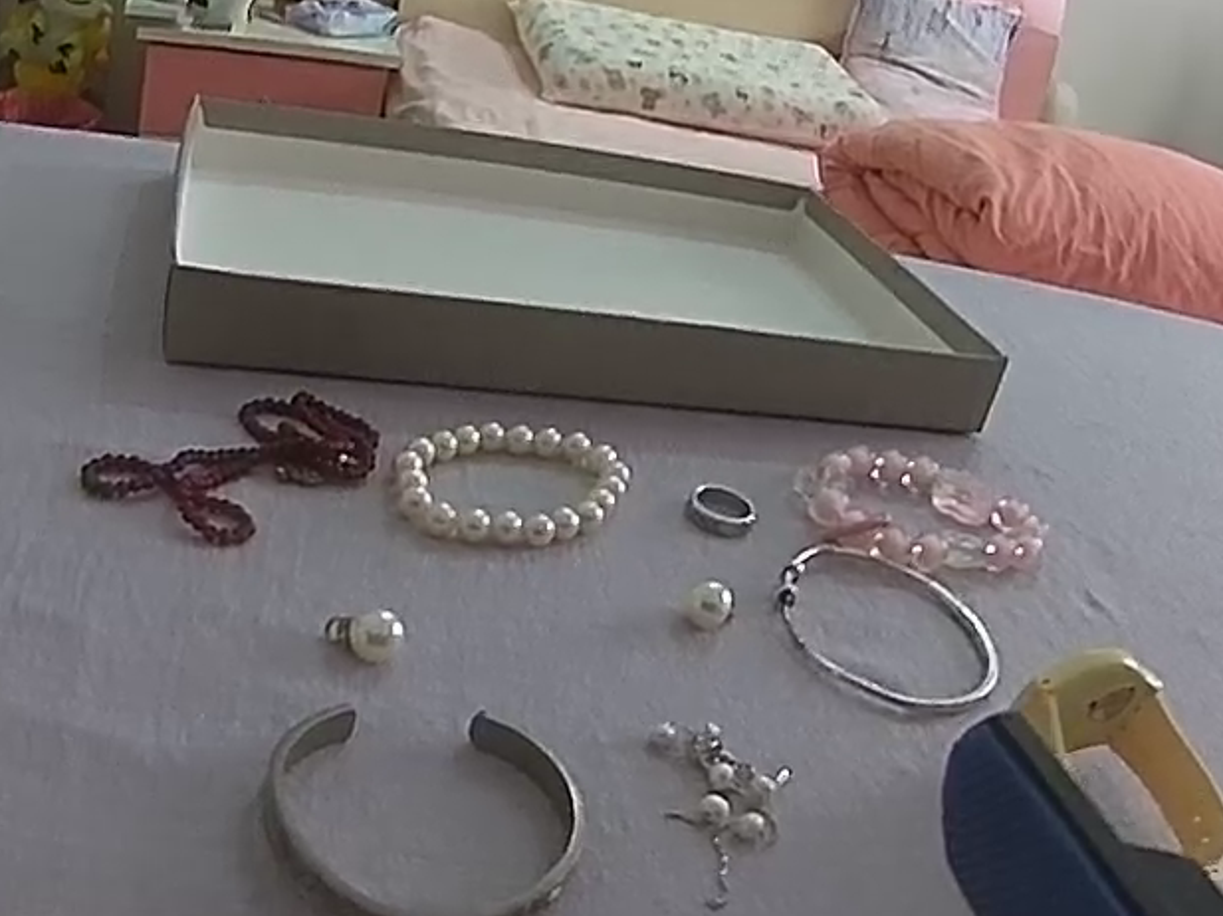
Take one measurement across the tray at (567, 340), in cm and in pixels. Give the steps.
Real span ~ 34.2 cm
Opposite edges: (169, 231), (941, 299)
Span in the image = sqrt((941 - 169)**2 + (299 - 231)**2) = 775 px
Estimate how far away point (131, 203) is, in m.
0.521
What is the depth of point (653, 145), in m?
1.889
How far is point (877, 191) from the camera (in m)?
1.754
